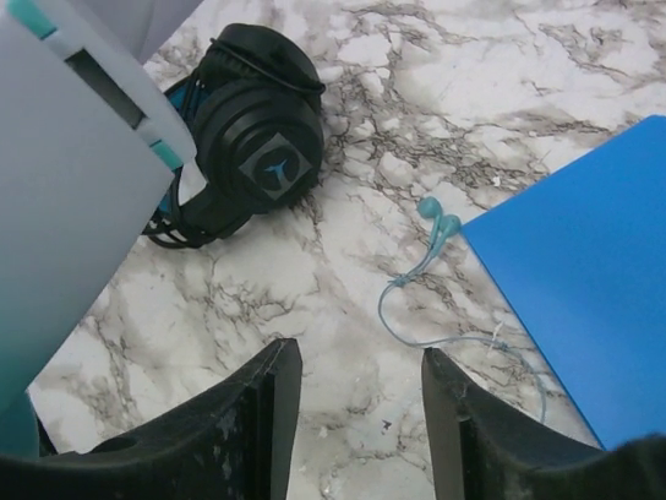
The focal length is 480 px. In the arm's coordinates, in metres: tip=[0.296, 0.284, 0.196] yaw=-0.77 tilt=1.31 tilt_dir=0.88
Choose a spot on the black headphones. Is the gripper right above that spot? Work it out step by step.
Black headphones: at (247, 103)
Spot straight below the gripper: (457, 439)
Offset right in the picture ≈ -0.110 m
Offset up in the picture ≈ 0.221 m
Picture right, in the arm's axes = (cos(yaw), sin(yaw)) = (cos(-0.77), sin(-0.77)) = (0.718, -0.696)
Picture up, in the arm's axes = (-sin(yaw), cos(yaw)) = (0.696, 0.718)
Move = offset right * picture right + offset up * picture up = -0.110 * (0.718, -0.696) + 0.221 * (0.696, 0.718) = (0.075, 0.235) m
Target = tip + move = (0.296, 0.284) + (0.075, 0.235) = (0.371, 0.519) m
Distance to move = sqrt(0.075^2 + 0.235^2) = 0.247 m
Lined up (within 0.02 m)? 0.247 >= 0.02, so no
